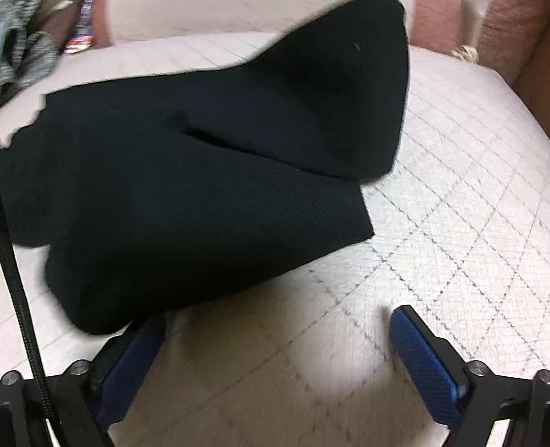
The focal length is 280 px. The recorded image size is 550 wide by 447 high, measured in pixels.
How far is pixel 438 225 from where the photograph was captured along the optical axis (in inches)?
5.40

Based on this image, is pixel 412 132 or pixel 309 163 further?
pixel 412 132

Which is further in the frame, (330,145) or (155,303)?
(330,145)

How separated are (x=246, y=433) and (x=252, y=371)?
2.6 centimetres

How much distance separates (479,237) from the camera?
132 mm

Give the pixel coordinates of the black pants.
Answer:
(197,178)

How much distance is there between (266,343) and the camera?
107mm

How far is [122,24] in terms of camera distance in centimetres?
43.1

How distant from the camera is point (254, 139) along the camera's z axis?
0.152 metres

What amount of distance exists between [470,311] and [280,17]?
0.504 m

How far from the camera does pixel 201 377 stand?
9.7 cm

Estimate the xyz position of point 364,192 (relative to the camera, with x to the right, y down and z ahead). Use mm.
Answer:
(49, -17, 149)

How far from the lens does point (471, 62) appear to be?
31.3cm

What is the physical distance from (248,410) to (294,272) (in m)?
0.063

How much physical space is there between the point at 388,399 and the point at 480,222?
0.117 meters

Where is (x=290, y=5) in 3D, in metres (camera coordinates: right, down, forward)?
(0.028, -0.375, 0.379)

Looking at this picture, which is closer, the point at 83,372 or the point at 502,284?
the point at 83,372

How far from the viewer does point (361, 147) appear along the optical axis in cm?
14.8
